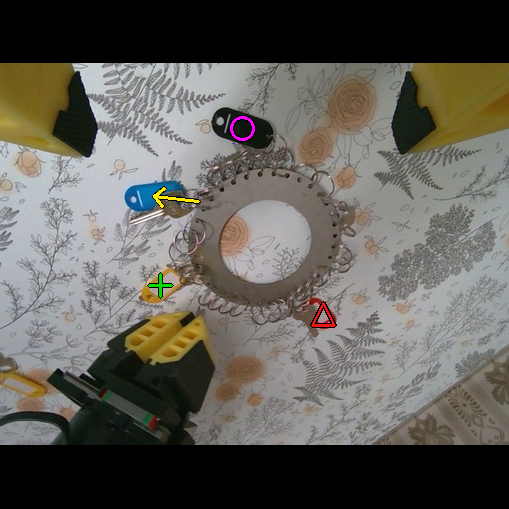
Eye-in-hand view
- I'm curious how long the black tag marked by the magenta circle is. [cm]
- 4.8 cm.
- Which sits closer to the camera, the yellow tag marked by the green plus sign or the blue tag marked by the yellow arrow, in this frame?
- The blue tag.
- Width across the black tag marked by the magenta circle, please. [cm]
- 2.2 cm.
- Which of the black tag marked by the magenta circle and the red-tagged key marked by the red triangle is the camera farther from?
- The red-tagged key.
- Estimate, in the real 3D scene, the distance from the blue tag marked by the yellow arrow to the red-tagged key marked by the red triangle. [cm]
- 21.2 cm.
